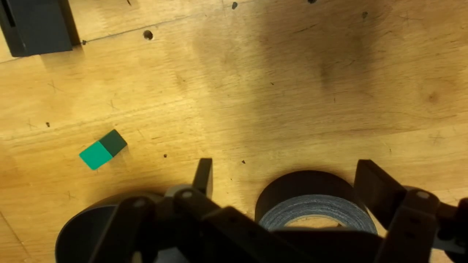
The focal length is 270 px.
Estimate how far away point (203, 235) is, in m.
0.098
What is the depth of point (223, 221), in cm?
9.0
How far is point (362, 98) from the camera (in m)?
0.266
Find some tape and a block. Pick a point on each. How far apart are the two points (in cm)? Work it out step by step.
Tape: at (308, 193), depth ≈ 26.5 cm
Block: at (104, 149), depth ≈ 28.3 cm
Difference across the image ≈ 21.4 cm
Depth difference = 28.3 - 26.5 = 1.8 cm
Distance = √(difference across the image² + depth difference²) = √(21.4² + 1.8²) = 21.5 cm
